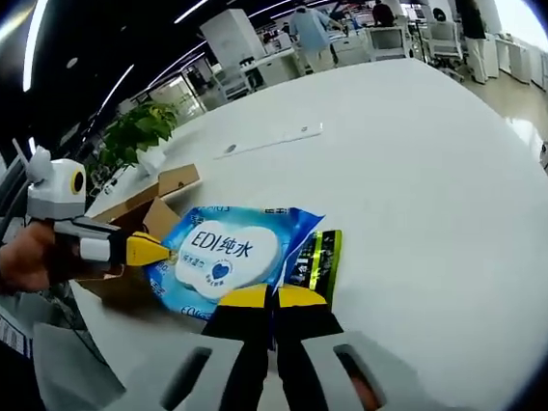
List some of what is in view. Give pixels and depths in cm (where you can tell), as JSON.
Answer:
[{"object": "broad white table", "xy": [445, 150]}, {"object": "thin strip", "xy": [271, 141], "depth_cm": 46.0}]

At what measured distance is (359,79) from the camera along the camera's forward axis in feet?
1.789

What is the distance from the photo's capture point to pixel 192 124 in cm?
103.8

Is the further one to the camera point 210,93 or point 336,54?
point 210,93

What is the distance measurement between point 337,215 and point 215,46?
5711mm

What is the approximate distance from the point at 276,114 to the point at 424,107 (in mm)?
422

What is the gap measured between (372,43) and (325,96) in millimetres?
1774

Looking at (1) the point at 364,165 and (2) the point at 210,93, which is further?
(2) the point at 210,93

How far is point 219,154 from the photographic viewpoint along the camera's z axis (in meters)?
0.534

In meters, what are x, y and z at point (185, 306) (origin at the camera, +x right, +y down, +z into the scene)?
(-0.071, 0.083, 0.140)

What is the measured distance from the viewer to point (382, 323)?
0.471 feet

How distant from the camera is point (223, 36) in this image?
11.973ft

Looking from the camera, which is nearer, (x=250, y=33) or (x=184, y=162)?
(x=184, y=162)

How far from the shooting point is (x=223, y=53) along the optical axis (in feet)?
13.261

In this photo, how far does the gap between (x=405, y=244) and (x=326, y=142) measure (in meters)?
0.249

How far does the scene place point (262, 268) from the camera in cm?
13.2

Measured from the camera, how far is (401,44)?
1.252m

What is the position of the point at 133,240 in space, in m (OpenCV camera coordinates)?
(-0.138, 0.037, 0.164)
